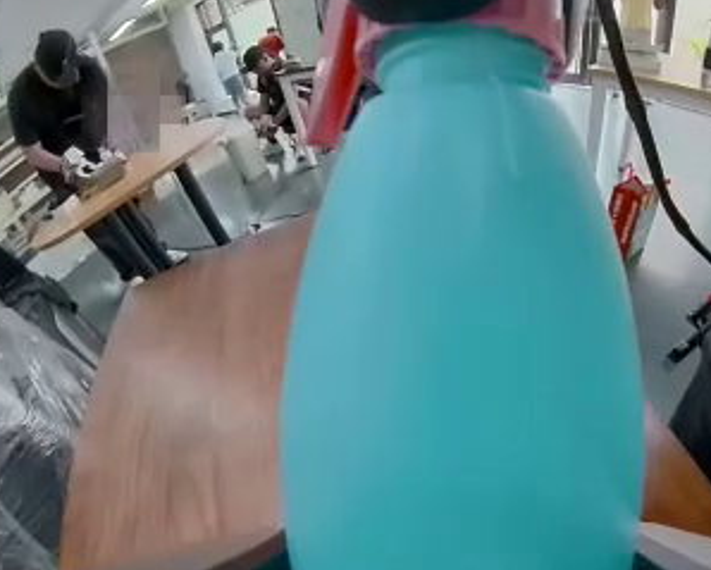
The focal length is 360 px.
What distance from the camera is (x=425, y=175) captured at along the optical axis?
0.070m

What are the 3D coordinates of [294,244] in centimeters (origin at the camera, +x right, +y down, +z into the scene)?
(-8.9, -6.0, 55.0)

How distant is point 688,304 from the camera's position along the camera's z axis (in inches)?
40.33

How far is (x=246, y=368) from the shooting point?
38.3 cm

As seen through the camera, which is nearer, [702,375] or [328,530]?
[328,530]

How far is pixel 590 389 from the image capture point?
5.7cm

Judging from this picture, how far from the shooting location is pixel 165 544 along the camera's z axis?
0.840 feet

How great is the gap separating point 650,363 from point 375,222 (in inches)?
51.35

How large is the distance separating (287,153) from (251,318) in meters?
3.071

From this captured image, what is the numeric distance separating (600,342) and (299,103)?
2.868 meters

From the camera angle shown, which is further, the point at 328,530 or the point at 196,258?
the point at 196,258

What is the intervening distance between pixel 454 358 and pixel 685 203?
236.5cm

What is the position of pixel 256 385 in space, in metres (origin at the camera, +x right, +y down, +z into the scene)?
(-0.102, 0.097, 0.360)

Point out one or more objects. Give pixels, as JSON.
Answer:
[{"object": "pink collar", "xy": [530, 10]}]

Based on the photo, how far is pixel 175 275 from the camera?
607 mm

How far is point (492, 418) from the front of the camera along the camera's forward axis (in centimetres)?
5.8

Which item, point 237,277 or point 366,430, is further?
point 237,277

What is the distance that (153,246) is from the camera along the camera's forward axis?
1908 millimetres
